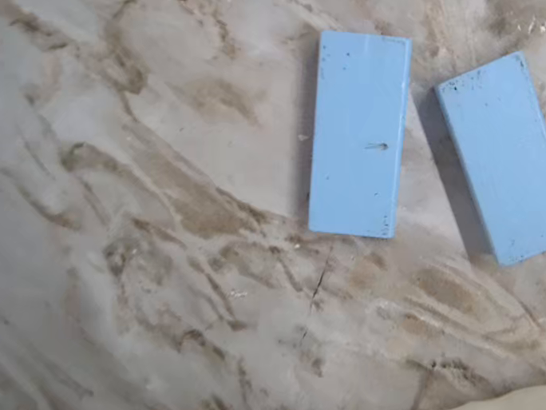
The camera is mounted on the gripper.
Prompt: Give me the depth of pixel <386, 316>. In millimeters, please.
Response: Around 195 mm.

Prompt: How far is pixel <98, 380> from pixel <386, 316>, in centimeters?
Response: Just about 11.2 cm.

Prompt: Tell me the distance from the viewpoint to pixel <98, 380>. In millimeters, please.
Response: 225 mm.

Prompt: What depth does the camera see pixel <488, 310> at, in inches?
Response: That's 7.3 in.

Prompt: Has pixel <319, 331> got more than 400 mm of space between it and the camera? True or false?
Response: false

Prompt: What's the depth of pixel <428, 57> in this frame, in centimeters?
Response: Estimated at 17.4 cm.

